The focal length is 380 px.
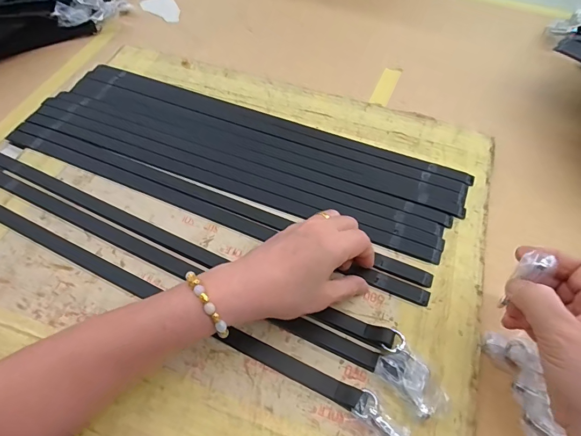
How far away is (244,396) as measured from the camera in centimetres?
31.0

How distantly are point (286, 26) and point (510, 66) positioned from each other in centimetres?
34.7

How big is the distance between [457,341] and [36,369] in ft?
1.094

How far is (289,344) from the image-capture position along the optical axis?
33.3cm

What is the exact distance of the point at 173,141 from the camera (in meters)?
0.454

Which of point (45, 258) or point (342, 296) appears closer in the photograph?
point (342, 296)

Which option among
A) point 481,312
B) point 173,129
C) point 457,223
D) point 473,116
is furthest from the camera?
point 473,116

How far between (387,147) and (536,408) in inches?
11.72

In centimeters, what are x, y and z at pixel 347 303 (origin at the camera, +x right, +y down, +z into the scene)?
(5.4, 8.0, 35.4)

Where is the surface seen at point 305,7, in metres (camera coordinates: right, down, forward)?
(0.024, -0.349, 0.621)

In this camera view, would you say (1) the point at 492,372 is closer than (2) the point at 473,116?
Yes

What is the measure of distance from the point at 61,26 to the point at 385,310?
596 millimetres

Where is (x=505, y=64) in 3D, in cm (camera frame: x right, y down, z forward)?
(32.1, -22.9, 56.1)

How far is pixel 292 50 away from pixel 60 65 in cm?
33.7

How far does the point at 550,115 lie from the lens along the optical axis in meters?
0.509

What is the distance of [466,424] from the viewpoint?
0.302m

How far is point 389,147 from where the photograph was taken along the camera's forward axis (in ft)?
1.503

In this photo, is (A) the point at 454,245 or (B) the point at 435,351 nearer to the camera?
(B) the point at 435,351

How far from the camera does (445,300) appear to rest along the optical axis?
0.358 m

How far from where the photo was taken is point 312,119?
18.95 inches

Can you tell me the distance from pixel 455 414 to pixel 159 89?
0.496 m

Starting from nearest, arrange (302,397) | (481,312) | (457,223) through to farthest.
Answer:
1. (302,397)
2. (481,312)
3. (457,223)

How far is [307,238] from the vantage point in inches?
11.99
